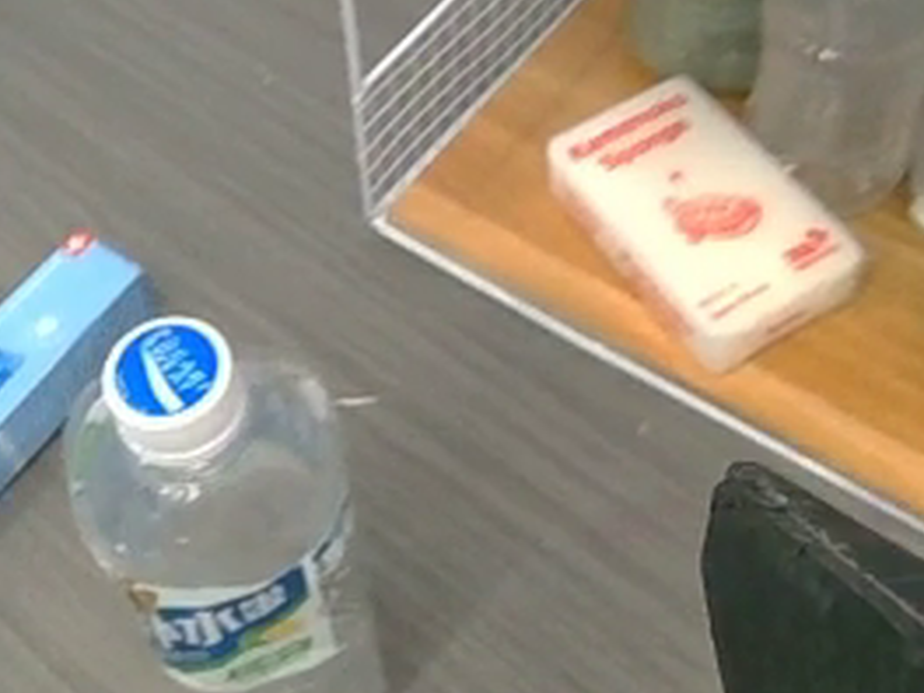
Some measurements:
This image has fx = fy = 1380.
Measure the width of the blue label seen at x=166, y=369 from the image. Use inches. I'd say 0.9 inches.
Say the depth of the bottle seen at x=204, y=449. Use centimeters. Close to 31.1 centimeters.
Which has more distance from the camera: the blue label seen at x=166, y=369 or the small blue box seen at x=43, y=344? The small blue box, it's more distant.
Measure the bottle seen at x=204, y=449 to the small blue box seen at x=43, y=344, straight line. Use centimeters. My estimate is 22.5 centimeters.
